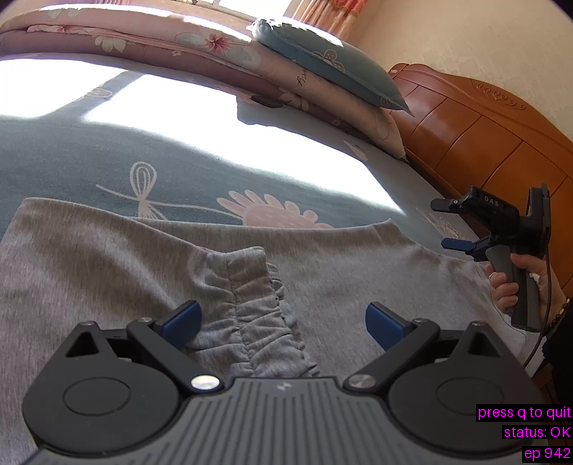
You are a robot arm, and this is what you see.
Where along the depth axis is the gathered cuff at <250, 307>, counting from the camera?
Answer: 16.9cm
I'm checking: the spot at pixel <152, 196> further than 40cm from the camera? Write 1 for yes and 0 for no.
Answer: 0
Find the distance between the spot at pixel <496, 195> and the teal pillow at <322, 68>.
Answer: 81.7cm
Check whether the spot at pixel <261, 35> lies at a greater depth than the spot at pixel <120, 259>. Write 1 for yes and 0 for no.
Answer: 1
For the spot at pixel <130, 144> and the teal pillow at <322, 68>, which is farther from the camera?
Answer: The teal pillow at <322, 68>
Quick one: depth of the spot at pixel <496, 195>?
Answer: 77.3cm
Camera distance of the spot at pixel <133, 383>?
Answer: 5.5cm
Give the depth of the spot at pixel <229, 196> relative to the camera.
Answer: 27.2cm
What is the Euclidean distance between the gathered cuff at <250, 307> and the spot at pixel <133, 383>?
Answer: 11.6cm
